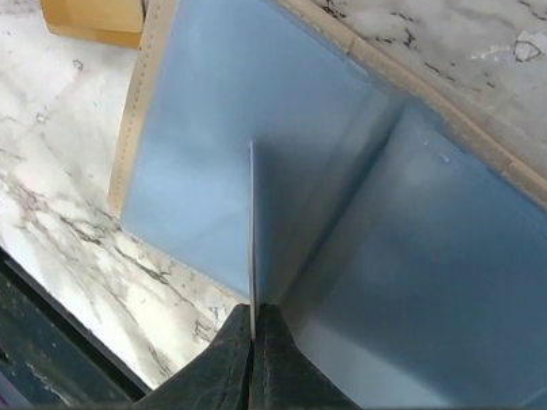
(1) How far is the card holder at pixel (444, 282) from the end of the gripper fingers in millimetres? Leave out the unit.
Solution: 52
